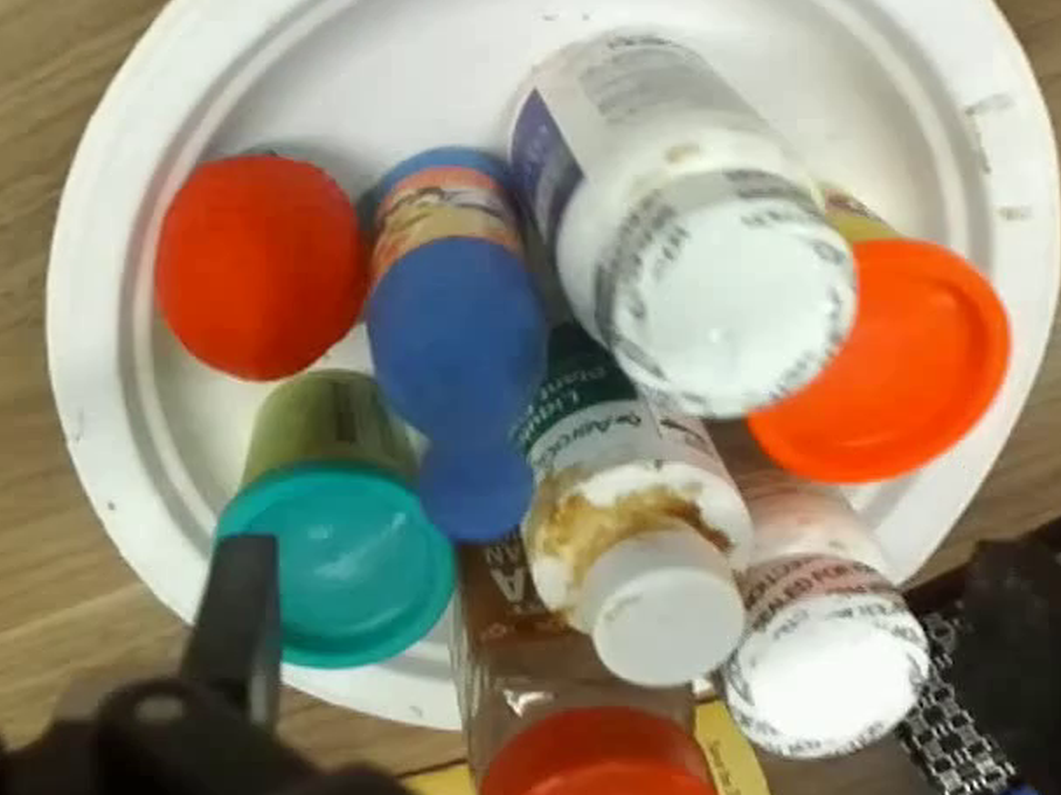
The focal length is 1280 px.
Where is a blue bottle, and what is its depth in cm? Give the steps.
Position in the image: (464, 311)
Endpoints: (372, 368), (550, 323)
Size in the image = √((550 - 372)² + (368 - 323)²) = 184 px
Real size ≈ 3.3 cm
Depth = focal length × real size / size in the image = 1280 × 3.3 / 184 = 23.0 cm
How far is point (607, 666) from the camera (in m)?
0.22
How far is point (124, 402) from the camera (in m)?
0.28
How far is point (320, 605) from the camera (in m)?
0.27
